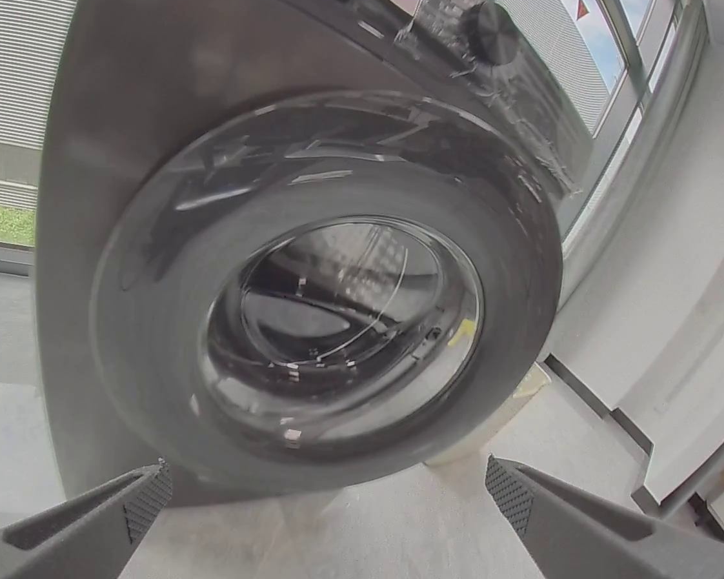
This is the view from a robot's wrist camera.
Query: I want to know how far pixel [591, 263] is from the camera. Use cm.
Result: 196.3
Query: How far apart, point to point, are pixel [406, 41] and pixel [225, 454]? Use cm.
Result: 43.7
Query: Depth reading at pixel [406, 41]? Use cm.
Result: 22.4
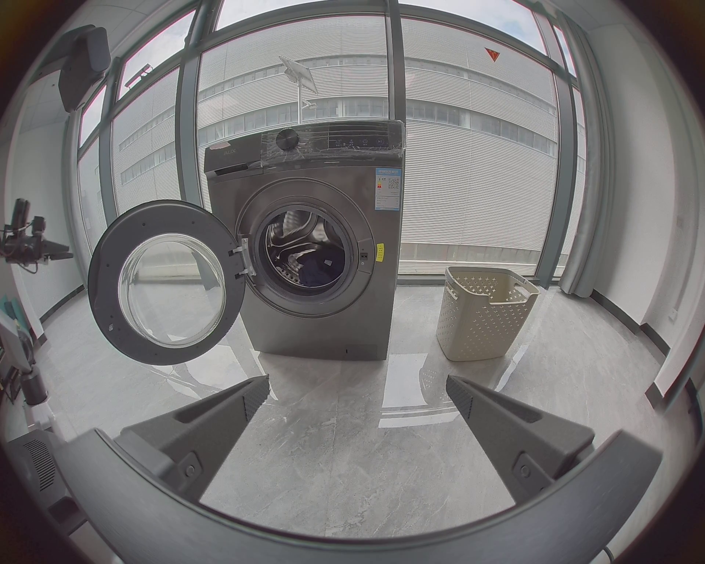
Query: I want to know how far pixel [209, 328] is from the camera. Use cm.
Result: 47.7
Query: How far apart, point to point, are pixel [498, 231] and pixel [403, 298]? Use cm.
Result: 90.7
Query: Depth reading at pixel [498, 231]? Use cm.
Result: 120.6
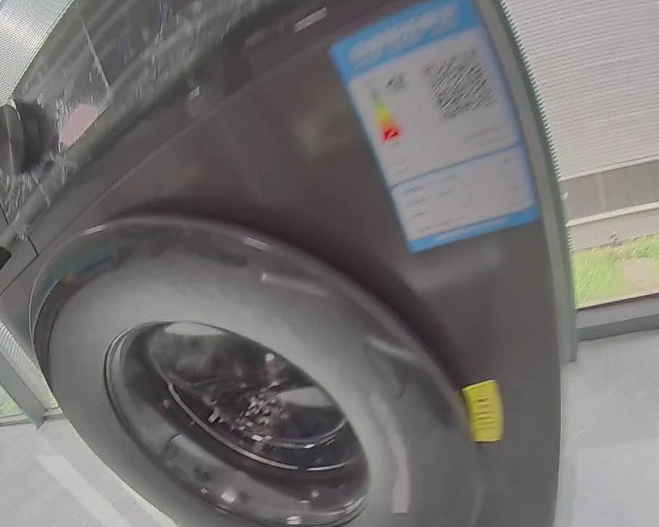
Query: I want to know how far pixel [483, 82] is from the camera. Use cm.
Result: 16.6
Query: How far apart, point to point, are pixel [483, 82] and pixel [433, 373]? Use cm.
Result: 16.7
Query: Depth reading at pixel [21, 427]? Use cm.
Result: 212.4
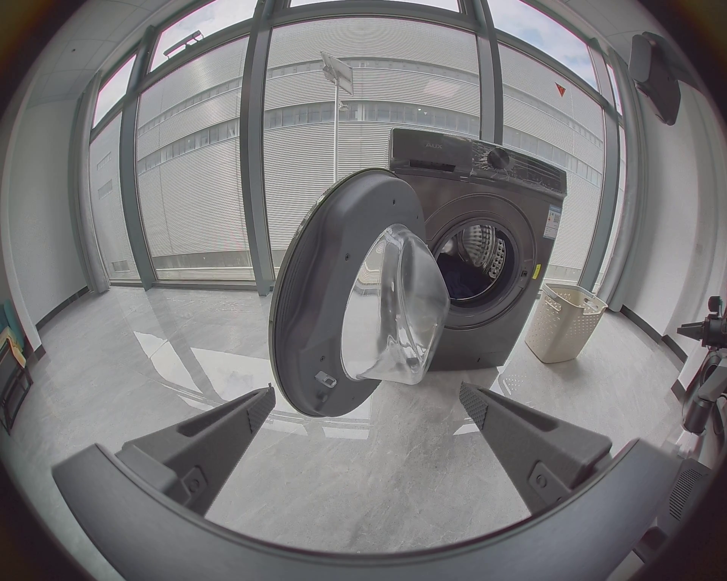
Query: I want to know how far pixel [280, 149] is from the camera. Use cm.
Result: 103.1
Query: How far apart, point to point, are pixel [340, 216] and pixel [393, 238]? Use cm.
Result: 10.6
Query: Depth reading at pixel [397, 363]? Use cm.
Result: 25.1
